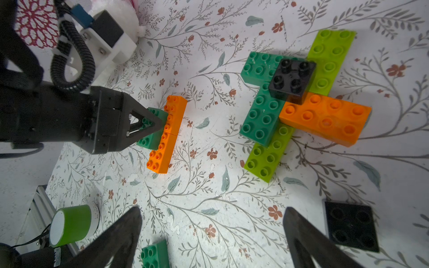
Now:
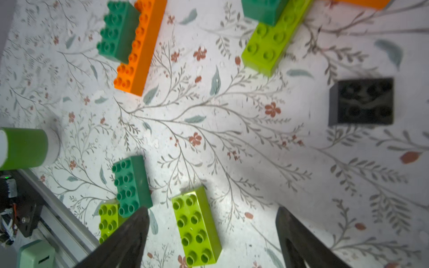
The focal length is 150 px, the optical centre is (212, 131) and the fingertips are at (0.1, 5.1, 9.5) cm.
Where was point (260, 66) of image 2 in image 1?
[259, 178]
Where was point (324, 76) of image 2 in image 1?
[316, 187]
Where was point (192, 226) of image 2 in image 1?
out of view
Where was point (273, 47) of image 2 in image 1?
[268, 165]
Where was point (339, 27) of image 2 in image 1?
[322, 146]
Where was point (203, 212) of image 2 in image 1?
out of view
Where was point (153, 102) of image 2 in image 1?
[175, 191]
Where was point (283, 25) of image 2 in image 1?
[274, 149]
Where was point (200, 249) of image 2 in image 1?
out of view
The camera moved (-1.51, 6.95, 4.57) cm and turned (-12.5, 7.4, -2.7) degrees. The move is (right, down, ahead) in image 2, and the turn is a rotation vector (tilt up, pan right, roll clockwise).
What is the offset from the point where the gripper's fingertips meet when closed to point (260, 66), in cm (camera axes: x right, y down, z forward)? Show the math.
Match in image 1: (259, 178)
Lens distortion: small, but non-square pixels can throw off triangulation
Depth ≈ 13.9 cm
Right of the camera ≈ 4.4 cm
Down from the camera ≈ -5.6 cm
From the fingertips = (right, down, depth) - fingertips = (4.4, -5.6, 13.9) - (0.1, 5.1, 9.5) = (4.3, -10.7, 4.4) cm
Between the fingers? no
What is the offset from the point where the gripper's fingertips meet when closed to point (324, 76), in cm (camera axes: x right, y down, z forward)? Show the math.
Match in image 1: (316, 187)
Lens distortion: small, but non-square pixels can throw off triangulation
Depth ≈ 13.5 cm
Right of the camera ≈ 10.1 cm
Down from the camera ≈ -4.6 cm
From the fingertips = (right, down, depth) - fingertips = (10.1, -4.6, 13.5) - (0.1, 5.1, 9.5) = (10.0, -9.7, 4.0) cm
Between the fingers? no
